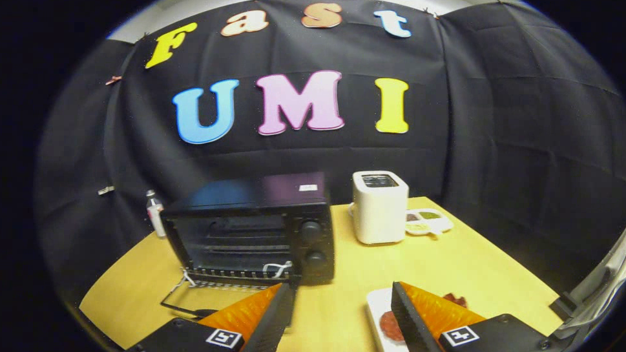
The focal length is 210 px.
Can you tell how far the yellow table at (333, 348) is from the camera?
0.196 meters.
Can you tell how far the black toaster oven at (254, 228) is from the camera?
0.502 meters.
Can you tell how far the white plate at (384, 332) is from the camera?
0.175 meters.
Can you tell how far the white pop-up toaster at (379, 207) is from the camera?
0.449 meters.
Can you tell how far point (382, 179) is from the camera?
0.537 meters.
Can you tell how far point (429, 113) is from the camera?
0.922 meters.
